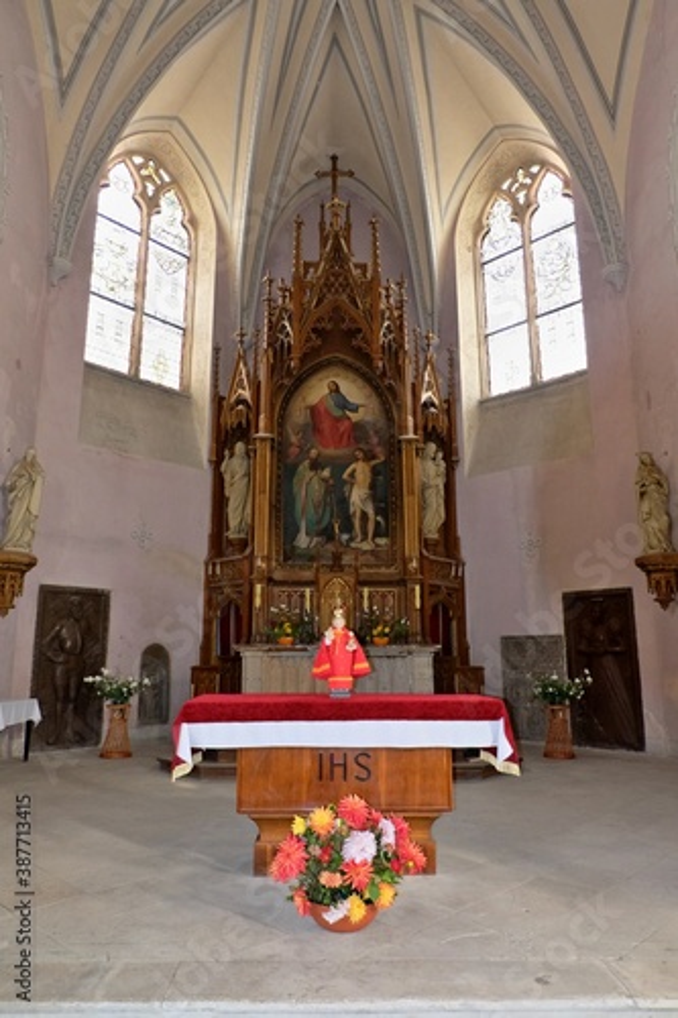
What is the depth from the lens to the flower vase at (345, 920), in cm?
407.4
